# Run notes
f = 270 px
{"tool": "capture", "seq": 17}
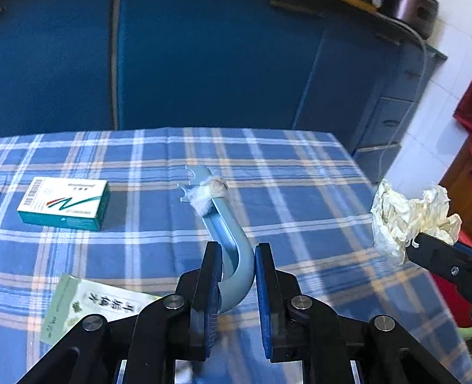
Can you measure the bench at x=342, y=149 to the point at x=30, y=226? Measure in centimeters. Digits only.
43.8

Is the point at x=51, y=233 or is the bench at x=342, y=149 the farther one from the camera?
bench at x=342, y=149

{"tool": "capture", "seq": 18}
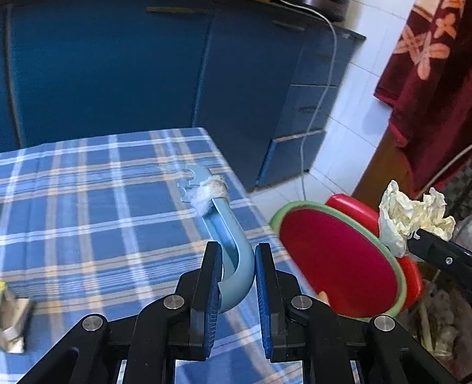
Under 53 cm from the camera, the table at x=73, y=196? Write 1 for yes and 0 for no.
1

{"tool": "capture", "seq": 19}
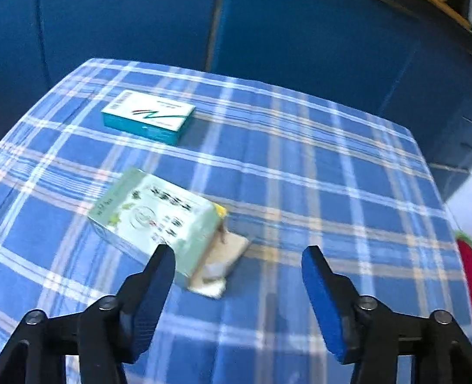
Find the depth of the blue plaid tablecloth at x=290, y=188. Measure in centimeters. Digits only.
25.2

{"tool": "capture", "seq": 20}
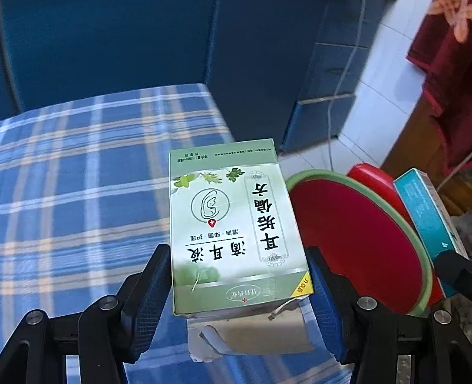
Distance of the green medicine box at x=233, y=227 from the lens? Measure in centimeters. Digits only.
11.4

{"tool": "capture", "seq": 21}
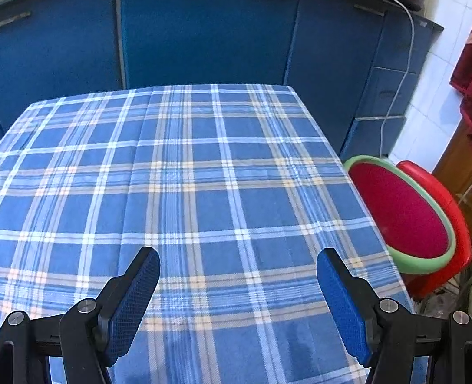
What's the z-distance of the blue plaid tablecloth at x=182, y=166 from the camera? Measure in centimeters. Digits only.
32.2

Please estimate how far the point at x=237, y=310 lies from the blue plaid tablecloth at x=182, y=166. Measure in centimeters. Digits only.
18.5

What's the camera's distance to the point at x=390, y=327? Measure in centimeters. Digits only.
6.3

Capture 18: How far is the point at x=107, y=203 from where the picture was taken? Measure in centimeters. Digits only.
28.9

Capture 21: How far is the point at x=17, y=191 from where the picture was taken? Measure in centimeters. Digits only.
26.4

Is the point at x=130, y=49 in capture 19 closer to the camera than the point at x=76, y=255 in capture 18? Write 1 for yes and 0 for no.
0

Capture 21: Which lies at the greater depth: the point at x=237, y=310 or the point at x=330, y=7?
point at x=330, y=7

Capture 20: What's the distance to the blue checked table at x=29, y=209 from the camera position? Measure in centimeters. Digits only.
20.4

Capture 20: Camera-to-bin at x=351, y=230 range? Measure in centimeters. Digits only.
42.9

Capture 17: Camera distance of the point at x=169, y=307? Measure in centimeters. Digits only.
7.4

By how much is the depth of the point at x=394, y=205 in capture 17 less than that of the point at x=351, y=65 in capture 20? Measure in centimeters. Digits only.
79.9

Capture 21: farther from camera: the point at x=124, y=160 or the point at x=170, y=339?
point at x=124, y=160

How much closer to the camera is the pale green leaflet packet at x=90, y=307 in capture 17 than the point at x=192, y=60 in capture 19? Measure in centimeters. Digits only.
35.5

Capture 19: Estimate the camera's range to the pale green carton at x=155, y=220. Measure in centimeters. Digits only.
17.4

